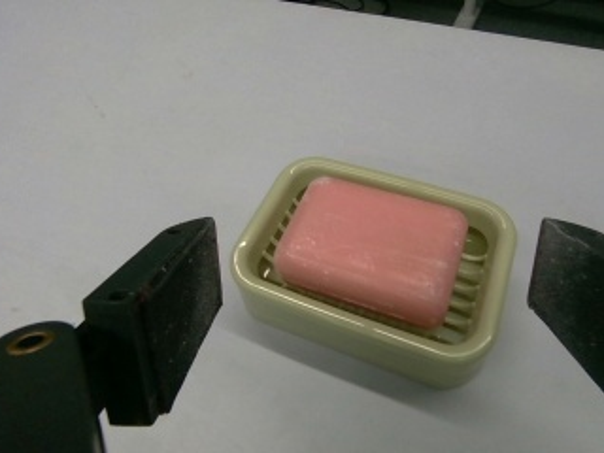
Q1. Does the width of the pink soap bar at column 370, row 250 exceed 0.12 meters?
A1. no

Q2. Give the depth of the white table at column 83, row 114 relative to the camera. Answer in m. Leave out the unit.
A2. 0.307

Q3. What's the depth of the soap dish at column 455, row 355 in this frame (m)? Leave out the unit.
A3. 0.159

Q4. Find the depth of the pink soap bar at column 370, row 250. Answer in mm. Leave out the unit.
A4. 173

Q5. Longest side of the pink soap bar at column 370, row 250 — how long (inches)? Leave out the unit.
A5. 2.9

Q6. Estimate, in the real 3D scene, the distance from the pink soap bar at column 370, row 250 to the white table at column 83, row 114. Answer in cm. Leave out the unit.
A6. 26.3

